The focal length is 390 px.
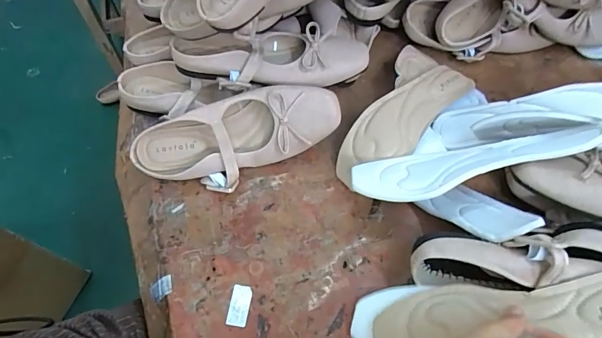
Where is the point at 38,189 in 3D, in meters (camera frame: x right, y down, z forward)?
(-0.882, 0.069, 1.304)

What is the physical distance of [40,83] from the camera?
1538 mm

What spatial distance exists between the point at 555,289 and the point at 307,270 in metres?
0.228

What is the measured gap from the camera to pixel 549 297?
1.061 feet

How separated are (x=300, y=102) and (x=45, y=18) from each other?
190.3 centimetres

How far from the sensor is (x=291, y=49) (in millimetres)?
530

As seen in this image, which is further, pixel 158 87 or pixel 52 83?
pixel 52 83

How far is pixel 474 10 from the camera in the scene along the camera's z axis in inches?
20.95

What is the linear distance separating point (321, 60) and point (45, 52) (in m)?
1.698

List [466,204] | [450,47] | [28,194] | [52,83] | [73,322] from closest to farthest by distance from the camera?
[466,204] < [73,322] < [450,47] < [28,194] < [52,83]

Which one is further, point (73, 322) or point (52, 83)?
point (52, 83)

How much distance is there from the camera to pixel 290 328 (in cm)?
39.3

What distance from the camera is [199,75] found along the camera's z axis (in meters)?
0.497

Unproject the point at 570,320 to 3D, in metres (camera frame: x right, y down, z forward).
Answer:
(0.215, 0.121, 0.309)

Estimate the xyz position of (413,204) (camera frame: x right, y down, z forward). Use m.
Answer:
(0.128, 0.040, 0.441)

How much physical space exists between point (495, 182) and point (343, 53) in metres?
0.241

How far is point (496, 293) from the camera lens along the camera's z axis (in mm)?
341

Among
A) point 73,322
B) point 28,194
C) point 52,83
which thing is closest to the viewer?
point 73,322

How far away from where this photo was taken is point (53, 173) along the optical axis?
1333 mm

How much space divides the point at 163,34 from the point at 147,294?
14.47 inches

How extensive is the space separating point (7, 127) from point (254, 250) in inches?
57.53

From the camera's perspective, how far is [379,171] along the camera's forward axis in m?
0.437

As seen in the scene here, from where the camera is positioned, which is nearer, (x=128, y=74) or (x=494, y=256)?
(x=494, y=256)
